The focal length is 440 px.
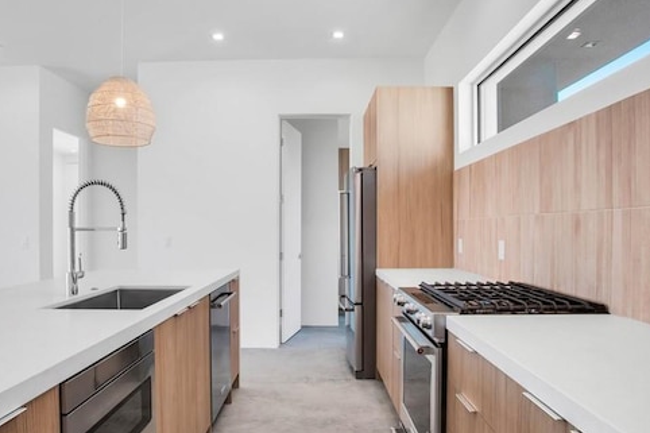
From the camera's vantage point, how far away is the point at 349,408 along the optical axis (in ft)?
9.31

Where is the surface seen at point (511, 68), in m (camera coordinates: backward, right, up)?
(-2.86, 1.16, 0.92)

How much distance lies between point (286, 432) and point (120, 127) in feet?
6.96

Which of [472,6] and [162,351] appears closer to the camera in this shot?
[162,351]

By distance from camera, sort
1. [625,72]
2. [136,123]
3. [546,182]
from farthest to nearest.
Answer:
[136,123]
[546,182]
[625,72]

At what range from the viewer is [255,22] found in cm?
375

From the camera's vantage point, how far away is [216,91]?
15.1 ft

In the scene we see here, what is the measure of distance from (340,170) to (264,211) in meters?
2.44

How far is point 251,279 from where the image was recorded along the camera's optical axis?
4.51m

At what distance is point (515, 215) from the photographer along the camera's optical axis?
2.37 m

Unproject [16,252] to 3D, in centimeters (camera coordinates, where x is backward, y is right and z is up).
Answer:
(-463, -338, -40)

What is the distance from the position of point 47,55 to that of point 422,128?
385cm

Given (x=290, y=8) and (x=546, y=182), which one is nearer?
(x=546, y=182)

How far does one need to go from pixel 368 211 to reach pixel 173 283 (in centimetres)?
165

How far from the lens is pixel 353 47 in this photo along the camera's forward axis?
4305 millimetres

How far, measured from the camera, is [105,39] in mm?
4090

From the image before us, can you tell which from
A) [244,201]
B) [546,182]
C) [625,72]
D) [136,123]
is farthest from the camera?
[244,201]

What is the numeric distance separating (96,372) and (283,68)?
4014 mm

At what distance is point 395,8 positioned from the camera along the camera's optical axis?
3.55 meters

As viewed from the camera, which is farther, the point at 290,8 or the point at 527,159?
the point at 290,8

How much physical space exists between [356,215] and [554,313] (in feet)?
6.64

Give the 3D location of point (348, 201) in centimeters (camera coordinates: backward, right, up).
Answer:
(-389, 20, 13)

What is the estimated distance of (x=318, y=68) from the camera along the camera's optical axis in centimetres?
459
